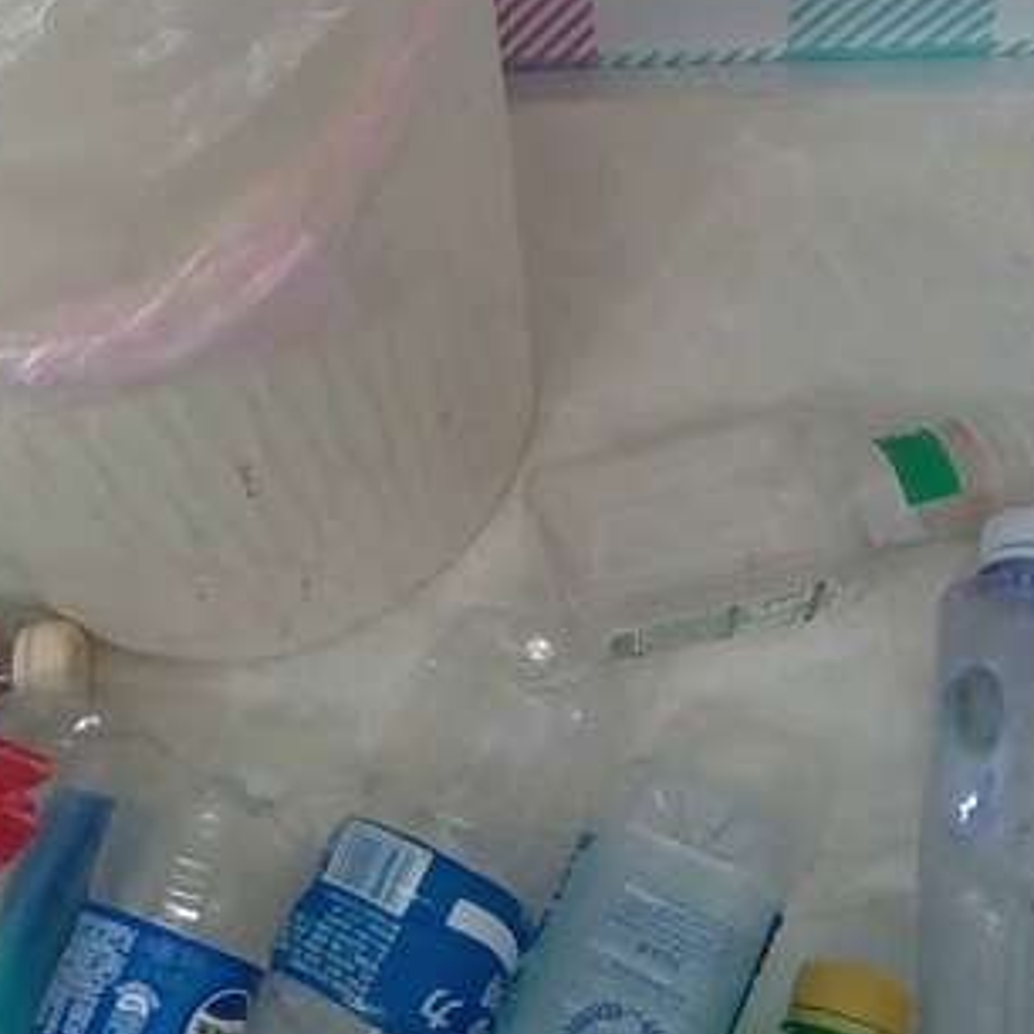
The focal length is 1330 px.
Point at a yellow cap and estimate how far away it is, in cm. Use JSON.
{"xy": [846, 1001], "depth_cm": 33.7}
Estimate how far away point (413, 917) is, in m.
0.348
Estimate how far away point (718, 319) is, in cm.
51.5
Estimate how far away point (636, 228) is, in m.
0.547
